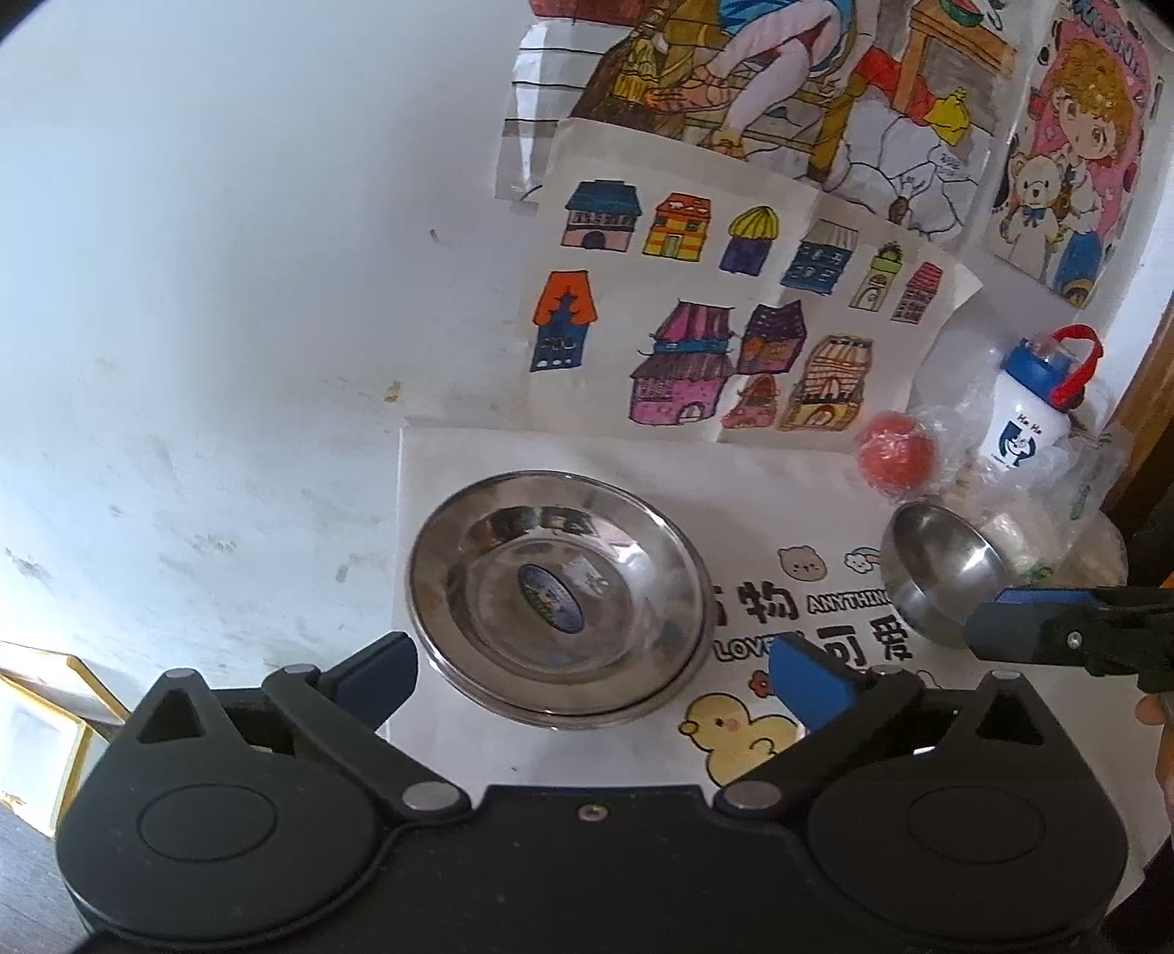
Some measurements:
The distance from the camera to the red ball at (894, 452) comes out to 41.8 centimetres.
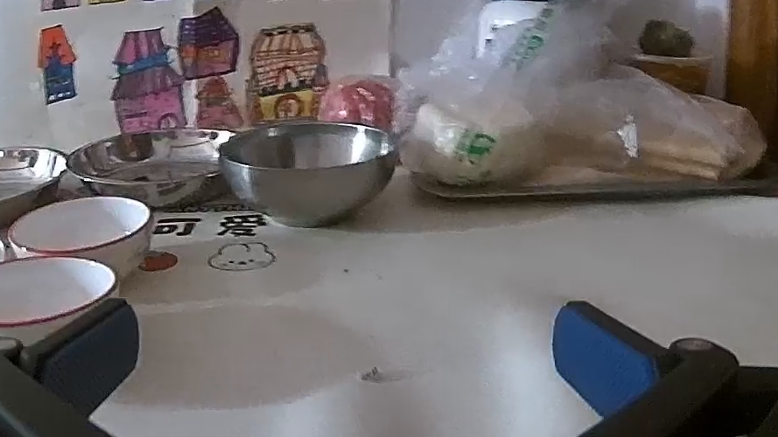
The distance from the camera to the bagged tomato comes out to 56.4 centimetres.
